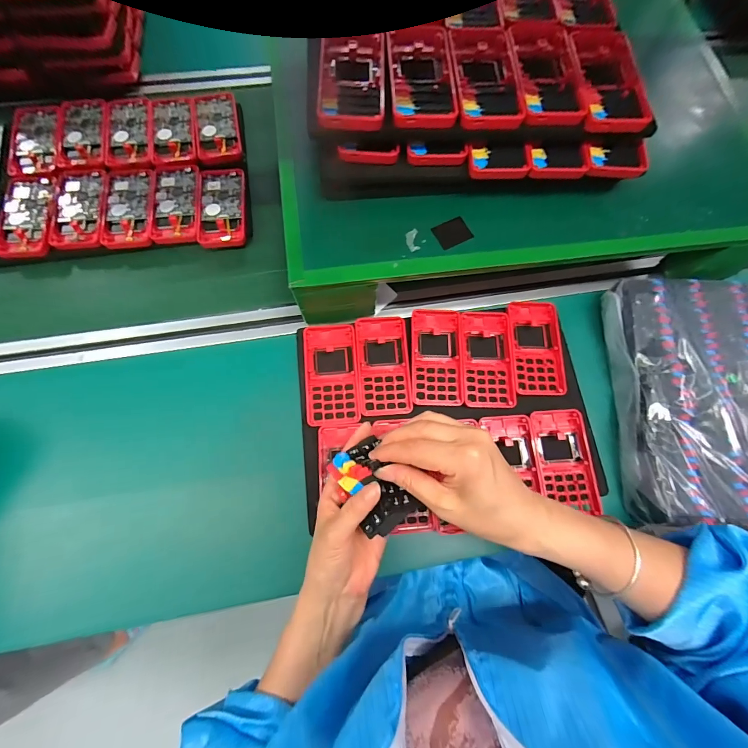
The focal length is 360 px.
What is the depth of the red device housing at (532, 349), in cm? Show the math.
Endpoints: (531, 302), (542, 396)
True size ≈ 11.9 cm
Apparent size = sqrt((542 - 531)^2 + (396 - 302)^2) = 95 px
Distance from the camera = focal length * true size / apparent size = 360 * 11.9 / 95 = 45.1 cm
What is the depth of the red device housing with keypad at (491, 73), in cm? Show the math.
Endpoints: (479, 29), (494, 130)
True size ≈ 10.3 cm
Apparent size = sqrt((494 - 479)^2 + (130 - 29)^2) = 102 px
Distance from the camera = focal length * true size / apparent size = 360 * 10.3 / 102 = 36.4 cm
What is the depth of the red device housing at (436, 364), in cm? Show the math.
Endpoints: (434, 310), (437, 406)
True size ≈ 11.8 cm
Apparent size = sqrt((437 - 434)^2 + (406 - 310)^2) = 96 px
Distance from the camera = focal length * true size / apparent size = 360 * 11.8 / 96 = 44.2 cm
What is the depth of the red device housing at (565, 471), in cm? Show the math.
Endpoints: (562, 409), (584, 512)
True size ≈ 12.1 cm
Apparent size = sqrt((584 - 562)^2 + (512 - 409)^2) = 105 px
Distance from the camera = focal length * true size / apparent size = 360 * 12.1 / 105 = 41.5 cm
